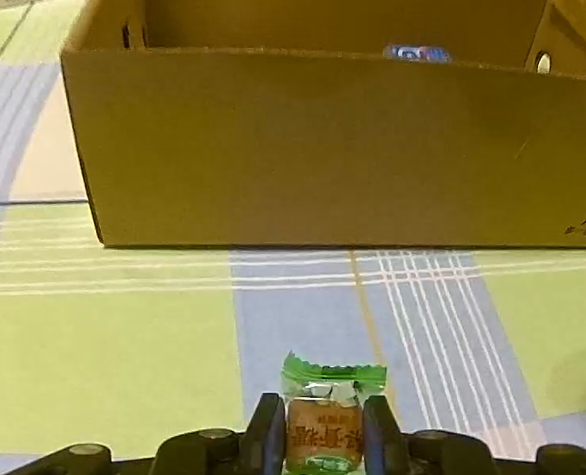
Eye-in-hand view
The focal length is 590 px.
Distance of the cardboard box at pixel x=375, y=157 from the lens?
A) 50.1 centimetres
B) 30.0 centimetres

B

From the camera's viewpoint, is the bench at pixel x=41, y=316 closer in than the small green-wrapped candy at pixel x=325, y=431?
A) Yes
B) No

B

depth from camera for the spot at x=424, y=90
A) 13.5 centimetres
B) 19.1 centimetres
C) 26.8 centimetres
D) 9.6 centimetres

C

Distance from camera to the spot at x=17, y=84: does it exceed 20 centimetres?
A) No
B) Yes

B

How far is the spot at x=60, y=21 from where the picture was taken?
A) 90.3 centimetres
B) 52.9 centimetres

B

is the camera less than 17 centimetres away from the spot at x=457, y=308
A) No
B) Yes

A

